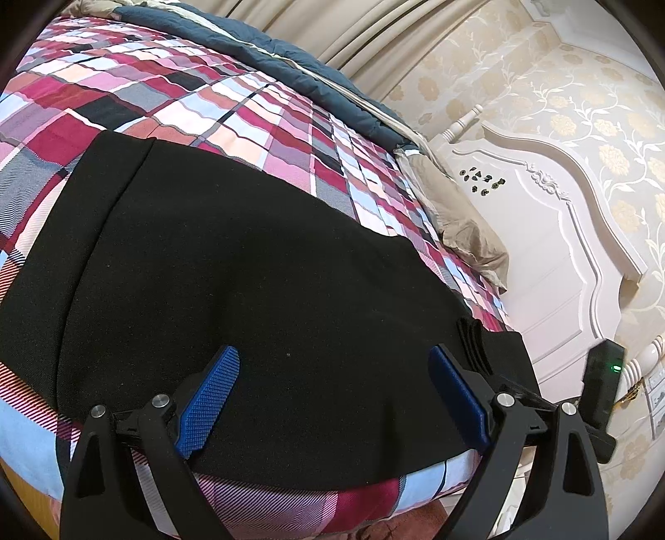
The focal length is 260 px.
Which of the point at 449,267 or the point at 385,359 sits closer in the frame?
the point at 385,359

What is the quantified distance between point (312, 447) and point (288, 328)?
64 millimetres

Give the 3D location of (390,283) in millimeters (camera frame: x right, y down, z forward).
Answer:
(51, 5, 221)

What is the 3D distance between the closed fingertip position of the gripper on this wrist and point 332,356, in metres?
0.01

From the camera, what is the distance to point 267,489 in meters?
0.08

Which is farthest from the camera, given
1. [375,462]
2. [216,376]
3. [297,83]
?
[297,83]

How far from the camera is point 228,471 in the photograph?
0.07 m

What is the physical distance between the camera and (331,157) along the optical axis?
0.41 m

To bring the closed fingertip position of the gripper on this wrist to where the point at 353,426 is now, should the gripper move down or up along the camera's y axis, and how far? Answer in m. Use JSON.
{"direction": "down", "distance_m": 0.045}

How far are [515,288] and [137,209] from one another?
952mm

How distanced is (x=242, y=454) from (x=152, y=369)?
51mm

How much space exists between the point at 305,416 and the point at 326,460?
26 mm

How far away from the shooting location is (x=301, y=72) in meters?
0.62

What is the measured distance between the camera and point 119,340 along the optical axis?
75mm

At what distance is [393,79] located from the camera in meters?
1.22

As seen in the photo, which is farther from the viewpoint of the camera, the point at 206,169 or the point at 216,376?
the point at 206,169

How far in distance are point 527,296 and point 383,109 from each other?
857mm

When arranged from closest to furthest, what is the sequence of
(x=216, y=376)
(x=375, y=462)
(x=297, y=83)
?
(x=216, y=376), (x=375, y=462), (x=297, y=83)

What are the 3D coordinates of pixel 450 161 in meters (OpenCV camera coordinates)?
(0.645, -0.641, 1.189)

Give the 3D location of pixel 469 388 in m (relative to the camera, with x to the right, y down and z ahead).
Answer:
(0.047, 0.038, 0.073)

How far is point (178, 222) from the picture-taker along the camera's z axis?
4.64 inches

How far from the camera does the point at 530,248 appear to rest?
2.290 feet

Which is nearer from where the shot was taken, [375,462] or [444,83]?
[375,462]

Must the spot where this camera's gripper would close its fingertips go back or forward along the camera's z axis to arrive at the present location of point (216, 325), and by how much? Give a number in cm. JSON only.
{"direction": "back", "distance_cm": 2.1}

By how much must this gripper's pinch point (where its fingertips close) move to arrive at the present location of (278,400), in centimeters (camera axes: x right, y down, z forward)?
(-2.5, 2.3, -2.2)

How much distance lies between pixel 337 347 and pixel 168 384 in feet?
0.31

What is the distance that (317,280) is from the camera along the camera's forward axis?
16.4cm
